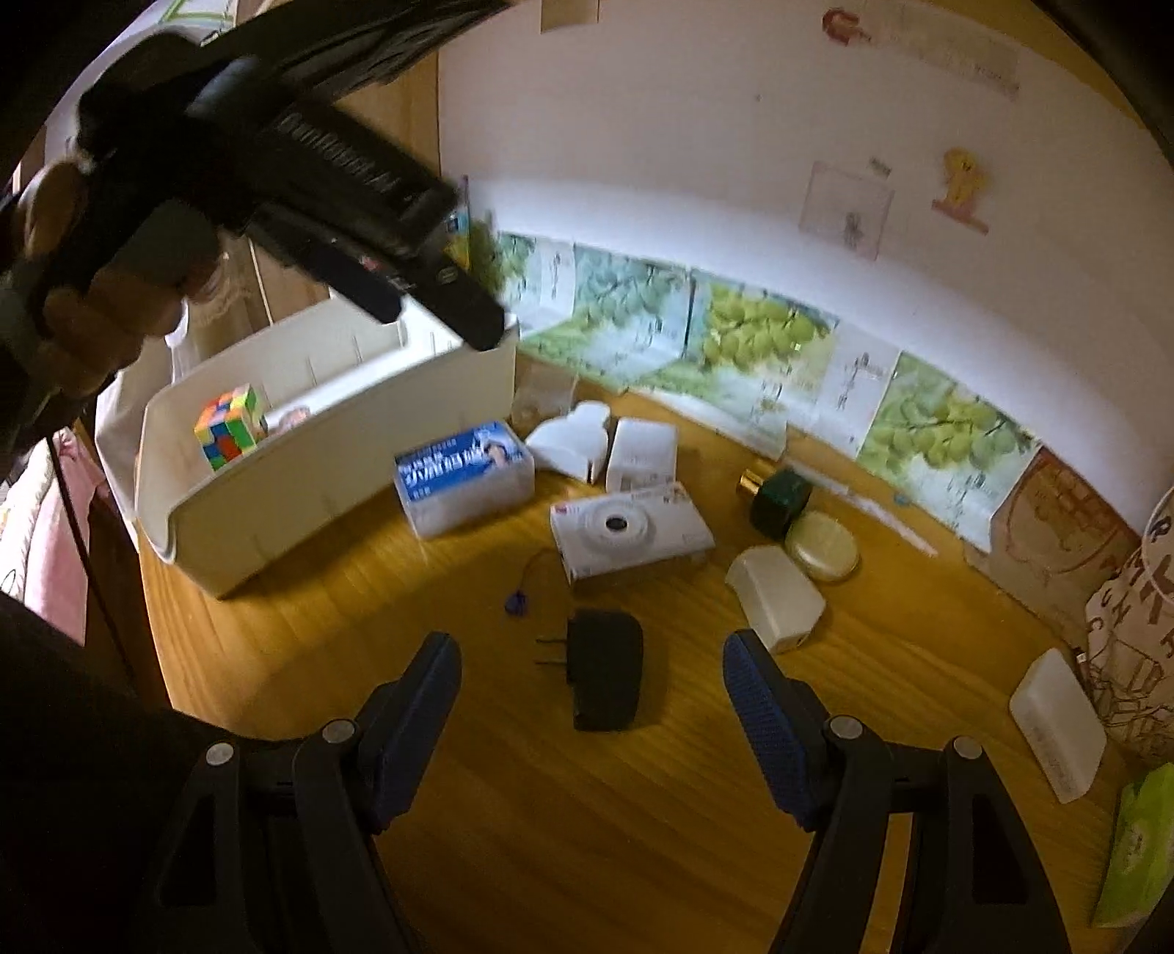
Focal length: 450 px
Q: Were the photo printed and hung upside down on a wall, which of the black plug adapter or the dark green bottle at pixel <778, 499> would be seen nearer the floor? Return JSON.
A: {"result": "the dark green bottle"}
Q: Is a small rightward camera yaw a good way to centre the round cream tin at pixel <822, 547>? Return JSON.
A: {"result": "yes"}
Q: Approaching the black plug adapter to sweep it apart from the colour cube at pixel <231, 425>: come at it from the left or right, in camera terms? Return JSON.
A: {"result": "left"}
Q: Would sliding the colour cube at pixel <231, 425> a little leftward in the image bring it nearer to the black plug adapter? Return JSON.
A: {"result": "no"}
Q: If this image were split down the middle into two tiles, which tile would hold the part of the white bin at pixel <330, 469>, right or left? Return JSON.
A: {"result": "left"}
